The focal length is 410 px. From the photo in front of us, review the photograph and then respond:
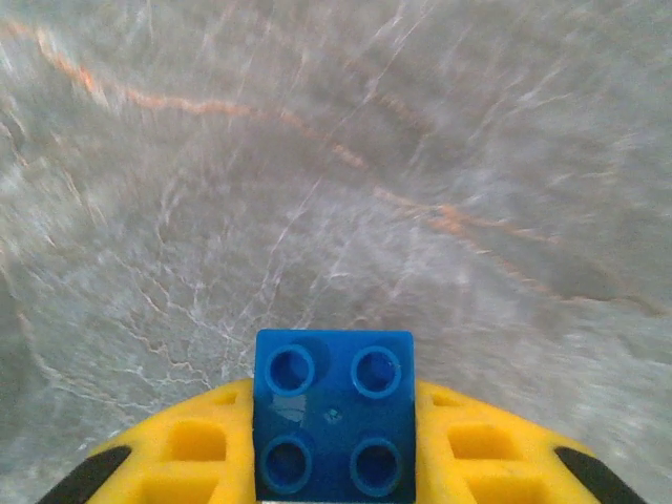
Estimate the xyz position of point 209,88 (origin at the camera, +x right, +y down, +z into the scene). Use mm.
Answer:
(-53, -65, 166)

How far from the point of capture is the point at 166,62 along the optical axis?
0.172m

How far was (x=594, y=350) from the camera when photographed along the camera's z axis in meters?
0.124

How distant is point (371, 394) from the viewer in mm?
76

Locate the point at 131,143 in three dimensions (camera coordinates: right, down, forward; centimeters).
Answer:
(-8.3, -4.2, 16.2)

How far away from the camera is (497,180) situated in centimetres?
14.3

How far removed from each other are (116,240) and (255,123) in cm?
6.8

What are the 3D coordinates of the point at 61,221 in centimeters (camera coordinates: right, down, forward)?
(-10.6, -1.0, 15.5)

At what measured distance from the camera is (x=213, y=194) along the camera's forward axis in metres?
0.152

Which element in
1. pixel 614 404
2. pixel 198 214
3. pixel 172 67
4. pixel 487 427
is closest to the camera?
pixel 487 427

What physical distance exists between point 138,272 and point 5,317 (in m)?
0.051

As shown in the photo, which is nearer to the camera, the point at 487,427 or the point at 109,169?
the point at 487,427

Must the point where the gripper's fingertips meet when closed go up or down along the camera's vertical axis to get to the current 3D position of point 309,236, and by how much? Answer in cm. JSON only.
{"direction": "up", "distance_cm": 3.9}

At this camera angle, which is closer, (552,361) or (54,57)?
(552,361)

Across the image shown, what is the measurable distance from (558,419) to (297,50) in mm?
161

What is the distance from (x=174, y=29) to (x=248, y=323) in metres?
0.133

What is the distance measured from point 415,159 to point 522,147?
0.038m

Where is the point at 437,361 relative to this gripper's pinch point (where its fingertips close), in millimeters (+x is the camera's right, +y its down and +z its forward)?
(30, 0, 35)

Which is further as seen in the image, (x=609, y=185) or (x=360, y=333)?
(x=609, y=185)

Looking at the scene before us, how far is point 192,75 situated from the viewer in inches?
6.62

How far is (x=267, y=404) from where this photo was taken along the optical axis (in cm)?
7.9

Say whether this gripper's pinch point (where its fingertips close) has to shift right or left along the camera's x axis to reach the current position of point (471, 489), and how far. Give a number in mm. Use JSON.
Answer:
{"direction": "right", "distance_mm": 18}

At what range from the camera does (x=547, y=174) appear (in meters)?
0.141

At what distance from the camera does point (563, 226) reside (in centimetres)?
13.6

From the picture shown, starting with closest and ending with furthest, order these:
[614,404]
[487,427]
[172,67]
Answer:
[487,427] → [614,404] → [172,67]

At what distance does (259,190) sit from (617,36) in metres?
0.147

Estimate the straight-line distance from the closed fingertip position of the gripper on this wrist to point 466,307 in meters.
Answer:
0.058
